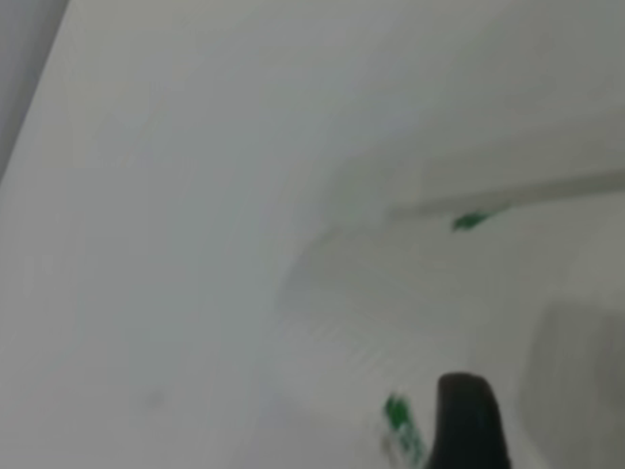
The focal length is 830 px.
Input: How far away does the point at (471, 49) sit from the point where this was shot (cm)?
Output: approx. 24.8 centimetres
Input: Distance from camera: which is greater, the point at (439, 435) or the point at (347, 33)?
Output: the point at (347, 33)
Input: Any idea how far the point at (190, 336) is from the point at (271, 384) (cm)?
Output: approx. 5.2 centimetres
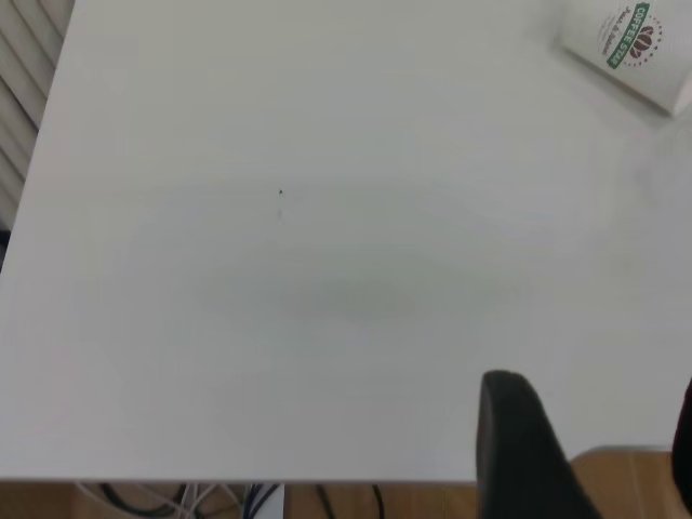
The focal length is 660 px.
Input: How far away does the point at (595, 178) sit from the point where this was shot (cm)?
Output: approx. 55.5 centimetres
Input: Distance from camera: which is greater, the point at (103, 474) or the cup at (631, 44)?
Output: the cup at (631, 44)
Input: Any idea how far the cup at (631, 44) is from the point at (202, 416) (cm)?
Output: approx. 45.2 centimetres
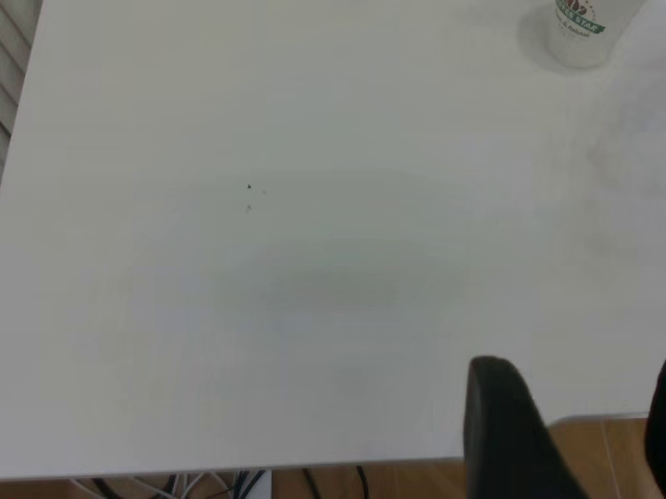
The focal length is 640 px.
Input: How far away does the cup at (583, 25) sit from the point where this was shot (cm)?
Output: approx. 55.0 centimetres
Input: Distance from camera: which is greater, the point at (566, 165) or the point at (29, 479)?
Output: the point at (566, 165)
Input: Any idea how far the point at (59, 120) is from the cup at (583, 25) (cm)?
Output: approx. 46.9 centimetres
